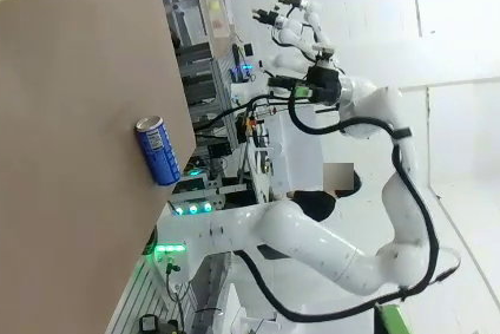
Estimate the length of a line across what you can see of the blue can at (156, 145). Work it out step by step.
Physical span ≈ 13.2 cm
Edge pixels: (146, 118), (170, 183)
Apparent span = sqrt((170 - 146)^2 + (183 - 118)^2) = 69 px
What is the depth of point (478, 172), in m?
4.234
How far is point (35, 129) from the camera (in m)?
0.455
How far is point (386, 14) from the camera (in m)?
3.615
